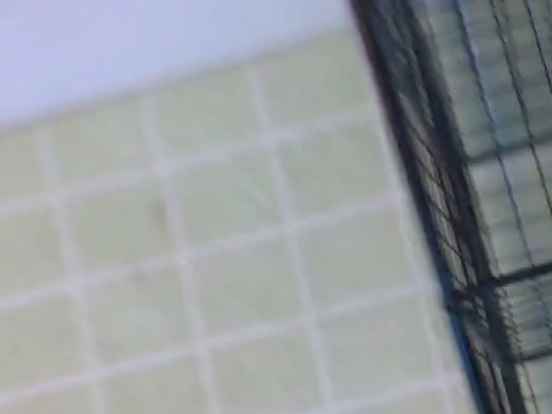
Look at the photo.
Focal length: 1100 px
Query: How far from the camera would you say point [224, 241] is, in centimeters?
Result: ~47.2 cm.
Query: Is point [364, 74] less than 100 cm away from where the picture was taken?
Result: Yes.
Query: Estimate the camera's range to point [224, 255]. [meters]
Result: ~0.471 m.
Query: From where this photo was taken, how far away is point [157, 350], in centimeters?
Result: ~47.1 cm.
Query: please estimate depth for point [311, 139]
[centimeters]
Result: ~47.1 cm.
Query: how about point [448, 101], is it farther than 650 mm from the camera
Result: No.
